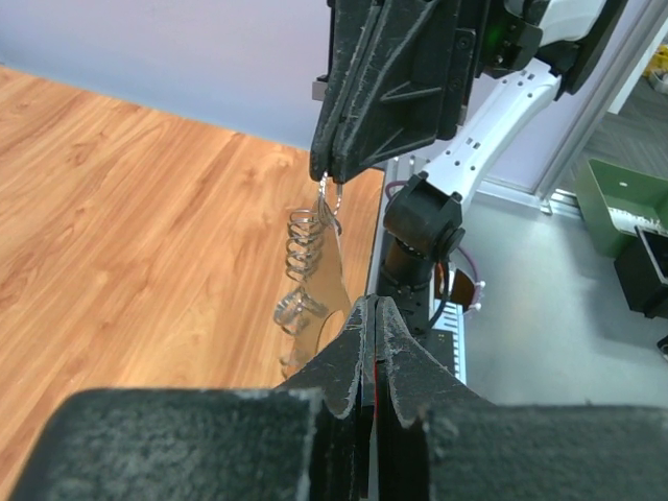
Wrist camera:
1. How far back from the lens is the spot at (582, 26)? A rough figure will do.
430 millimeters.
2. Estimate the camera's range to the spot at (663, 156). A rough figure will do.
3128 millimeters.
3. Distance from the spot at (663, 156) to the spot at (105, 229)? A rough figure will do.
3803 millimeters.
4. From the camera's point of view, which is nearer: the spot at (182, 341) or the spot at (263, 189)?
The spot at (182, 341).
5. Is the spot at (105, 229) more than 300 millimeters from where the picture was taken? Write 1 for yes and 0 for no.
1
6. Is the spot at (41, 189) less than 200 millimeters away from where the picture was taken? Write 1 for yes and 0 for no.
0
